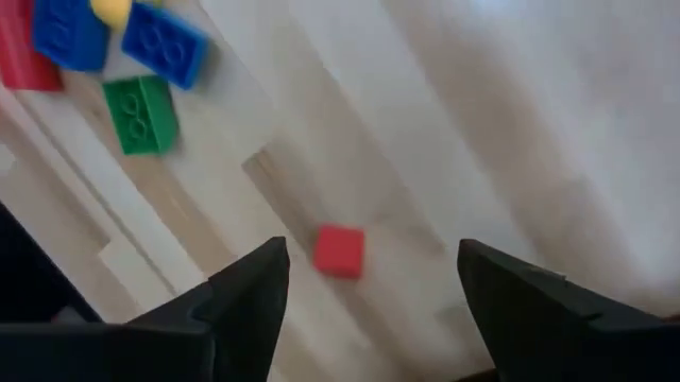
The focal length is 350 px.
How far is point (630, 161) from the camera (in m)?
0.17
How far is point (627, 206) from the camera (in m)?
0.18
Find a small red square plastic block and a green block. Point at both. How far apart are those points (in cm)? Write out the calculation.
Small red square plastic block: pixel (338, 249), depth ≈ 22.7 cm
Green block: pixel (138, 96), depth ≈ 21.4 cm
Gap in the image plane ≈ 15.9 cm
Depth gap = 22.7 - 21.4 = 1.3 cm
Straight-line distance = √(gap in the image plane² + depth gap²) = √(15.9² + 1.3²) = 16.0 cm
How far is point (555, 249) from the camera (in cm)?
19.9
